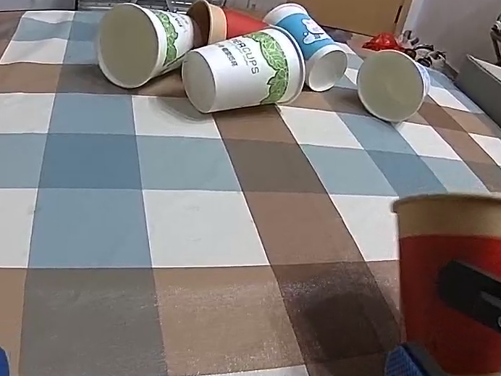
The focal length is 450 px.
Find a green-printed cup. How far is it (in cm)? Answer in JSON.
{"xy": [262, 66], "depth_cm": 32.6}
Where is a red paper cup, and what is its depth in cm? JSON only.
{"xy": [487, 232], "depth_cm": 15.1}
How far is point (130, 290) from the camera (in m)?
0.209
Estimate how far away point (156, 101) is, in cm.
35.1
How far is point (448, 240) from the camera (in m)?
0.159
